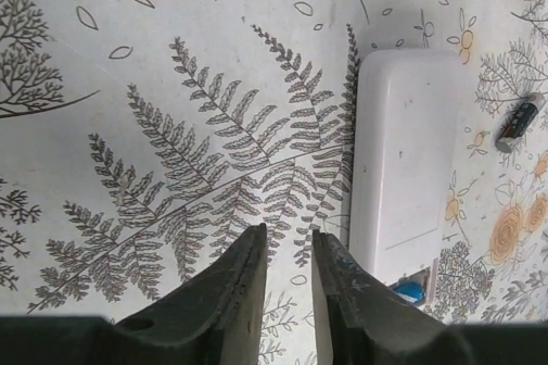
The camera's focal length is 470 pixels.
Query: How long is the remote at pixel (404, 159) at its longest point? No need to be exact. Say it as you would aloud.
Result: one hundred one millimetres
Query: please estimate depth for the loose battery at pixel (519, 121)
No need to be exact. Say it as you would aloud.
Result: two hundred seventy millimetres
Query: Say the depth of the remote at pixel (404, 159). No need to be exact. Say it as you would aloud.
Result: one hundred ninety-four millimetres
